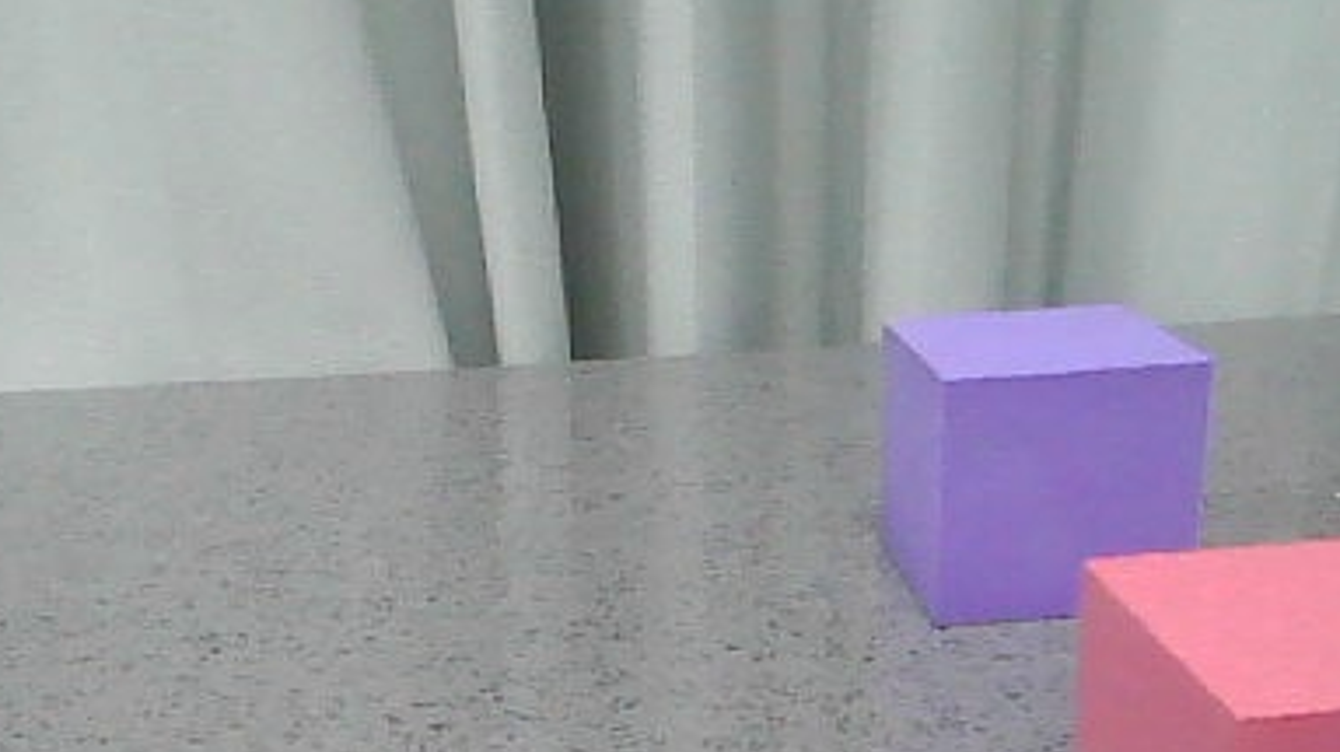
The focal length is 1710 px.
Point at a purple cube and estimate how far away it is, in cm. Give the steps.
Position in the image: (1044, 431)
Endpoints: (886, 465), (1201, 465)
Apparent span = 1201 - 886 = 315 px
True span ≈ 7.4 cm
Depth = focal length × true span / apparent span = 1710 × 7.4 / 315 = 40.2 cm
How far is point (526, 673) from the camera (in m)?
0.385
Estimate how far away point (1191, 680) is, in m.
0.236
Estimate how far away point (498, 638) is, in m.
0.405
